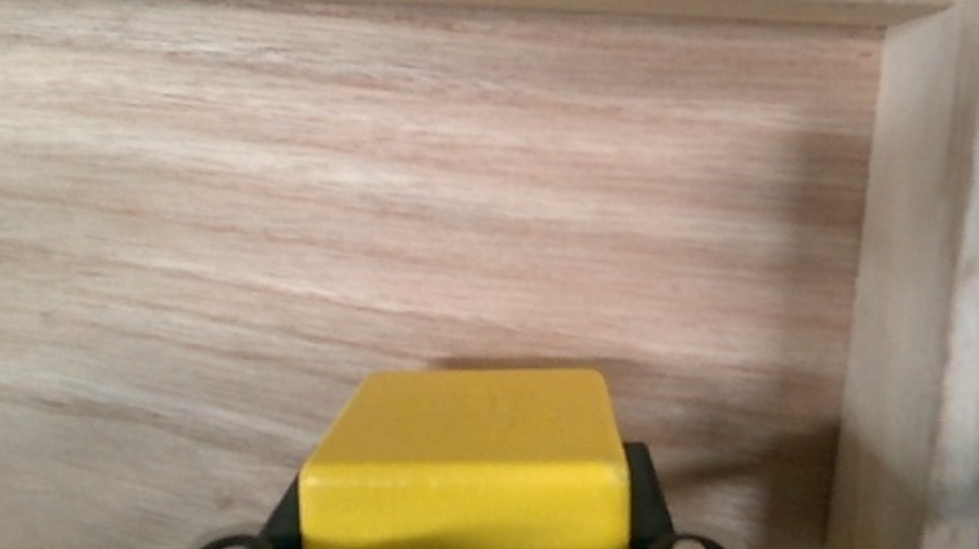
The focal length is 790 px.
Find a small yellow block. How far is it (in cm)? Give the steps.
Position in the image: (463, 497)
Edge pixels: (304, 535), (627, 535)
Size in pixels = 627 - 304 = 323 px
True size ~ 4.7 cm
Depth = focal length * true size / size in pixels = 790 * 4.7 / 323 = 11.5 cm
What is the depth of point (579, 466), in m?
0.114
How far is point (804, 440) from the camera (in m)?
0.184
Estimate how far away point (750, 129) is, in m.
0.173
